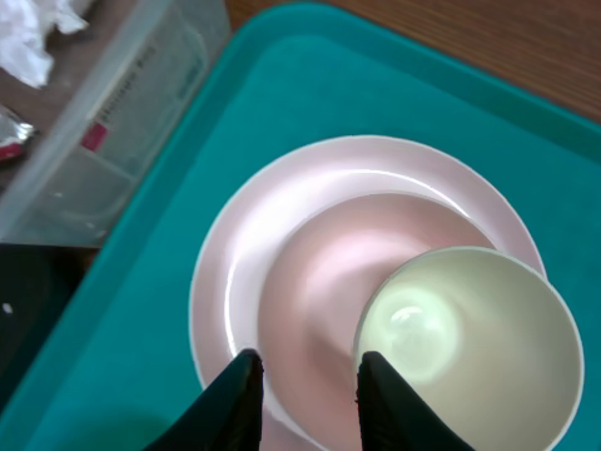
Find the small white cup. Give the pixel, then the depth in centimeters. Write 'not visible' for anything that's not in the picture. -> 470,345, 19.0 cm
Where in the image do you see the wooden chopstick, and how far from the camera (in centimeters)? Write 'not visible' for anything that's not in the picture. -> not visible
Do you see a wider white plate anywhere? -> Yes
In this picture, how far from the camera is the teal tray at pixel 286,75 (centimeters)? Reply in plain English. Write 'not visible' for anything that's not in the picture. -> 25.6 cm from the camera.
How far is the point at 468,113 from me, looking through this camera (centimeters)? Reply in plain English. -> Roughly 24.5 cm from the viewpoint.
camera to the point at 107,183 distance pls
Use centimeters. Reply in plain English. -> Looks like 20.7 cm.
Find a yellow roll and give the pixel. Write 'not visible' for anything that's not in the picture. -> not visible
